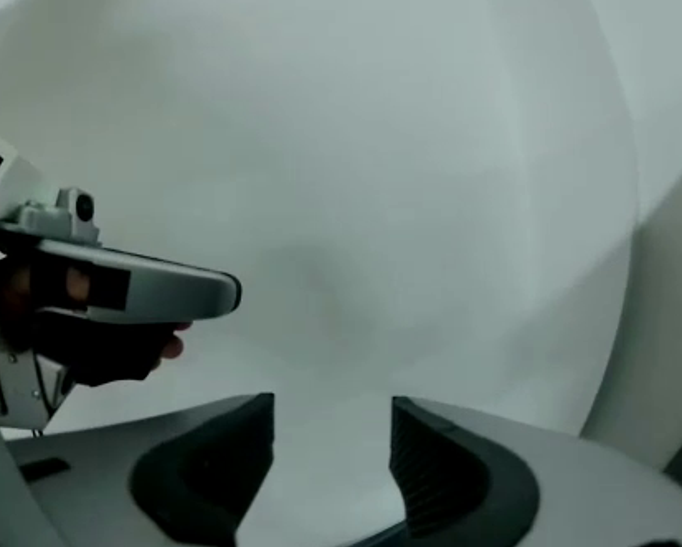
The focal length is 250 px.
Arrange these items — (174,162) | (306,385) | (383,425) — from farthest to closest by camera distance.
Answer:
(383,425) > (306,385) > (174,162)

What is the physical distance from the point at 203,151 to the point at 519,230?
16.12 inches

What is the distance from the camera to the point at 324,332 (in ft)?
0.854

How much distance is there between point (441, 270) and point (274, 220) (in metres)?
0.202

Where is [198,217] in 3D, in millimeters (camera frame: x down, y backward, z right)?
(-50, -201, -126)

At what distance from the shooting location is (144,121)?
16.6cm

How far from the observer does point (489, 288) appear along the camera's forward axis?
0.326 m

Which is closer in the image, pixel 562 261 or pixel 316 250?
pixel 316 250

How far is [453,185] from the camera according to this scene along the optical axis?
0.278 meters

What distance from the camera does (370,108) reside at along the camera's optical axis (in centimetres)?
23.2

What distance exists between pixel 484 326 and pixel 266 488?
39.0cm

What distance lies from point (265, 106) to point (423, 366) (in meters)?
0.349

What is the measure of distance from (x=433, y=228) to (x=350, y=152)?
0.416 feet

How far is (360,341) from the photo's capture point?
10.86 inches

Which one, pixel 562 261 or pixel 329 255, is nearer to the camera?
pixel 329 255

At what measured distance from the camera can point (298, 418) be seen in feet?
0.883

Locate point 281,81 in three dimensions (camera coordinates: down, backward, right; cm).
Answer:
(-18.1, -19.9, -5.5)

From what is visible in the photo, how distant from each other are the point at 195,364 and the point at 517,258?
443 millimetres

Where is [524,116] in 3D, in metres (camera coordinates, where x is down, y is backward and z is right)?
(-0.222, -0.274, 0.258)

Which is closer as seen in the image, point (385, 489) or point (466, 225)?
point (466, 225)

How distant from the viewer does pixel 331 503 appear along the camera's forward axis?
1.033ft

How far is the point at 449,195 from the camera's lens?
27.9 cm

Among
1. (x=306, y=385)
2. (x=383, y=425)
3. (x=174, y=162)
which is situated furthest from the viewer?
(x=383, y=425)
